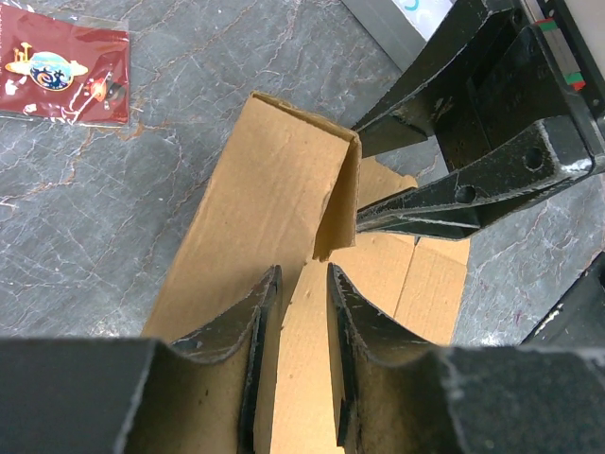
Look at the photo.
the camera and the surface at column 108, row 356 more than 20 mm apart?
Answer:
yep
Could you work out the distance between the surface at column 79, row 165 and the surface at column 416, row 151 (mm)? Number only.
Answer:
236
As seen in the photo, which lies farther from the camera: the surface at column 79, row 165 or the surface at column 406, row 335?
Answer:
surface at column 79, row 165
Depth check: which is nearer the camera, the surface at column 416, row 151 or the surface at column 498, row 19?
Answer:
surface at column 498, row 19
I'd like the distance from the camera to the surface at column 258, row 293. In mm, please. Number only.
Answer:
113
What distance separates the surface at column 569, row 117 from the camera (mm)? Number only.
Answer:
128
